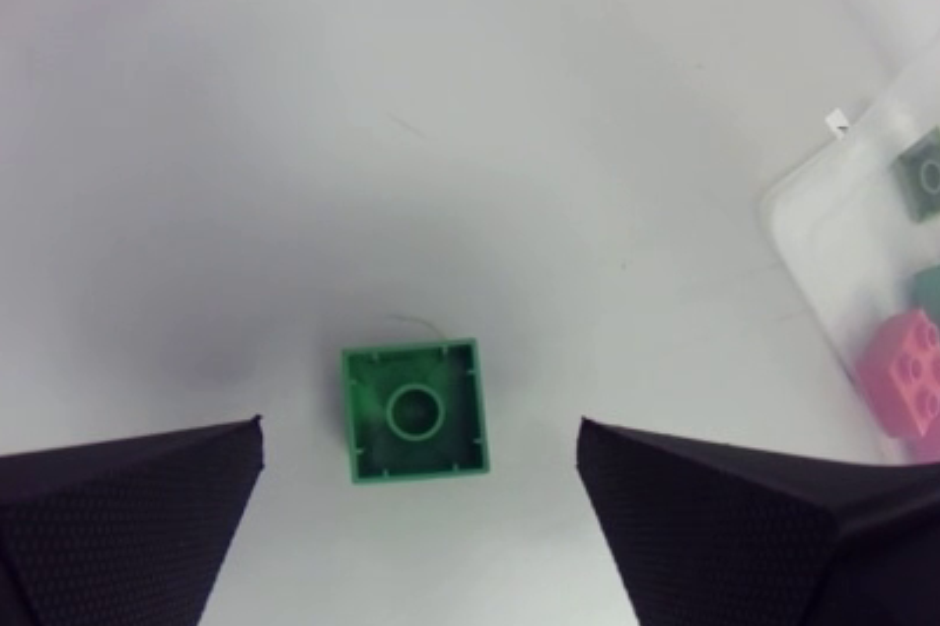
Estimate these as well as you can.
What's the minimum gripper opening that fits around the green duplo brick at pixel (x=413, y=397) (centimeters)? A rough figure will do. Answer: 3cm
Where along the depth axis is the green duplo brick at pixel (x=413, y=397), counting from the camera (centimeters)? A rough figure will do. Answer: 13cm
